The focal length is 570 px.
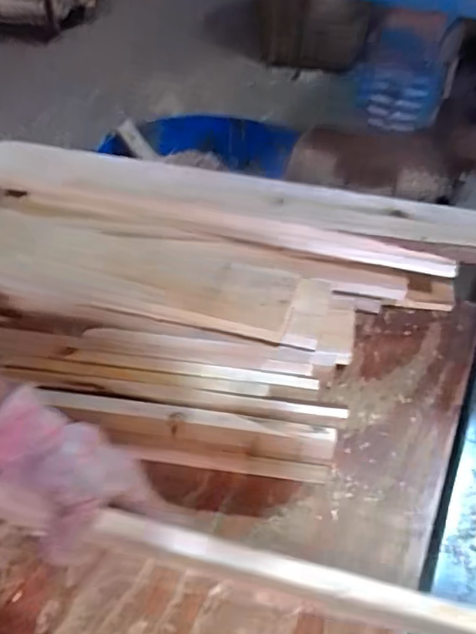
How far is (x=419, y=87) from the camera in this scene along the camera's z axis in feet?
2.365

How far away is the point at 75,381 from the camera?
0.520m

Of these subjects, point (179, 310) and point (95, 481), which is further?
point (179, 310)

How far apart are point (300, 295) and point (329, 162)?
22.91 inches

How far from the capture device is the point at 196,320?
54.0 centimetres

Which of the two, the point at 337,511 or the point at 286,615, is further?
the point at 337,511

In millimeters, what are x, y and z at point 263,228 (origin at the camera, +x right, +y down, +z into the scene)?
(28, -96, 626)

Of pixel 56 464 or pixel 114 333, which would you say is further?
pixel 114 333

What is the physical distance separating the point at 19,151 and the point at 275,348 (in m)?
0.418

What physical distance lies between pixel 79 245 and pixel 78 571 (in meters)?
0.306

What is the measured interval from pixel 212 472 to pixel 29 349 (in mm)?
209

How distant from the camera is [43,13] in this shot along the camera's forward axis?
246.1 cm

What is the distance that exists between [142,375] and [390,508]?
25.9cm

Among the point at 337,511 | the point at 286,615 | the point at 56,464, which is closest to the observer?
the point at 56,464

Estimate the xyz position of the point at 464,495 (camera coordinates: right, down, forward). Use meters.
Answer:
(0.214, 0.169, 0.541)

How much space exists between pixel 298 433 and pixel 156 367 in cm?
14.5

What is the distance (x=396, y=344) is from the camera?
0.662 metres

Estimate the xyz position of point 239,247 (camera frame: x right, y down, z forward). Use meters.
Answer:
(0.001, -0.081, 0.671)

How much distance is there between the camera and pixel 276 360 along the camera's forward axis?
543mm

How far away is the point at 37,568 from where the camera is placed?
482 millimetres

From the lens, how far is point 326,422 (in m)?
0.494

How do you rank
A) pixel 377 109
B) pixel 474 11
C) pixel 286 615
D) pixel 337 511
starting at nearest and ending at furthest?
1. pixel 286 615
2. pixel 337 511
3. pixel 474 11
4. pixel 377 109

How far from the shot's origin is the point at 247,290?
1.802ft
